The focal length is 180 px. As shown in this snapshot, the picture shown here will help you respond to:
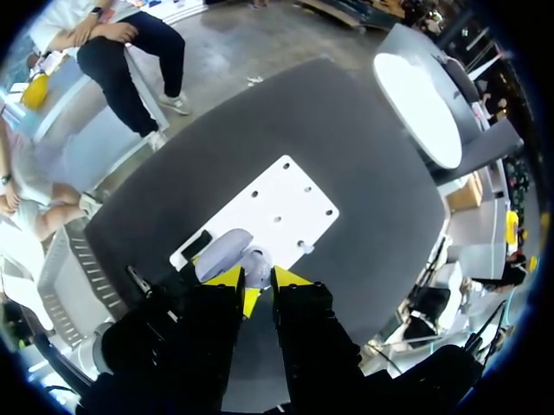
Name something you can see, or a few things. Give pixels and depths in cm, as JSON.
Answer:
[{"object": "white board", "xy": [286, 203], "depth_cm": 32.5}]

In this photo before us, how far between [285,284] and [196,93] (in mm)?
1422

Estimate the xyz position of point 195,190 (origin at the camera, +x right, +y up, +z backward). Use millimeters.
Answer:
(-129, 21, -316)

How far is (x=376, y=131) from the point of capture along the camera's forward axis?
0.383 m

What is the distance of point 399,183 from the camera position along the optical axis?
366 mm

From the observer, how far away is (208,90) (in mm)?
1123

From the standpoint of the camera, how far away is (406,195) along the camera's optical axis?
0.364 metres

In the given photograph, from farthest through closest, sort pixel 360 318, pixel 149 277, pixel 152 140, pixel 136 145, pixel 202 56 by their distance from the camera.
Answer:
pixel 202 56 > pixel 136 145 > pixel 152 140 > pixel 360 318 > pixel 149 277

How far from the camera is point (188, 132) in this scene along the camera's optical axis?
0.334 m

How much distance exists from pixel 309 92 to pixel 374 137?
7.74 inches

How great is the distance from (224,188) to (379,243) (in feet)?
1.120

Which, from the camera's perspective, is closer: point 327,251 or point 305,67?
point 327,251

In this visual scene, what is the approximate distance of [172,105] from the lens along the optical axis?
1.067 m

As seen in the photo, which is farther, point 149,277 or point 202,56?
point 202,56

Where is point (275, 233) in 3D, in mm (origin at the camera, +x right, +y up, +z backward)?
(17, -55, -314)

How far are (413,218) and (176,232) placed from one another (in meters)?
0.542

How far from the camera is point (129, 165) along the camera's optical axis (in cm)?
102.6

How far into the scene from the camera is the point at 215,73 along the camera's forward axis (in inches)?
45.41
